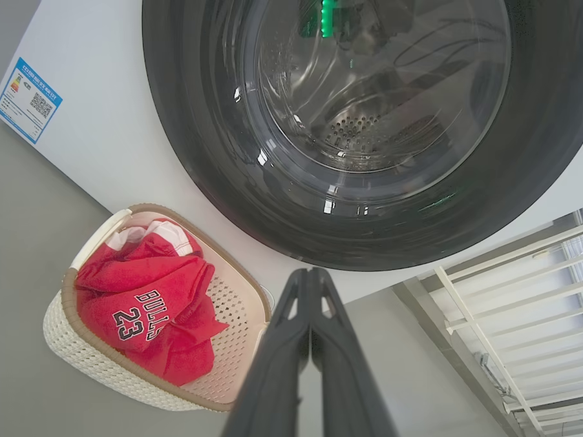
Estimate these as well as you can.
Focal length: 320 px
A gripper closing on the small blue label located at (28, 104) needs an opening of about 7 centimeters.
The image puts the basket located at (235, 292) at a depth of 56 centimeters.
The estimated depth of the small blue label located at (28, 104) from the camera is 43 centimeters.
